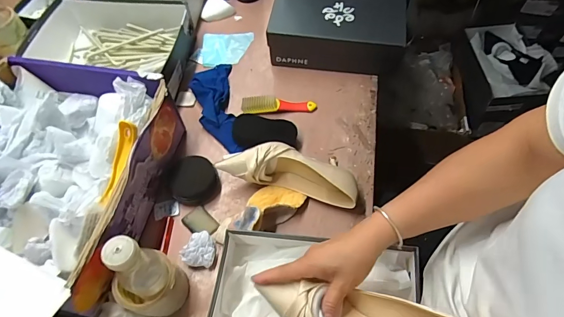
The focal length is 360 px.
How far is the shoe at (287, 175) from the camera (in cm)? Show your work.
Opposite edges: (215, 164), (357, 203)
Physical span across the view ~ 27.2 cm
Apparent span = sqrt((357 - 215)**2 + (203 - 164)**2) = 147 px
Distance from the camera = focal length * physical span / apparent span = 360 * 27.2 / 147 = 66.6 cm
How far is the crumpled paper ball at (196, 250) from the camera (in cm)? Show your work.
Opposite edges: (198, 231), (198, 269)
Physical span across the view ~ 6.5 cm
Apparent span = 269 - 231 = 38 px
Distance from the camera = focal length * physical span / apparent span = 360 * 6.5 / 38 = 61.6 cm
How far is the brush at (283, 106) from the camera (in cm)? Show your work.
Opposite edges: (241, 105), (317, 105)
Physical span across the view ~ 16.2 cm
Apparent span = 317 - 241 = 76 px
Distance from the camera = focal length * physical span / apparent span = 360 * 16.2 / 76 = 76.7 cm
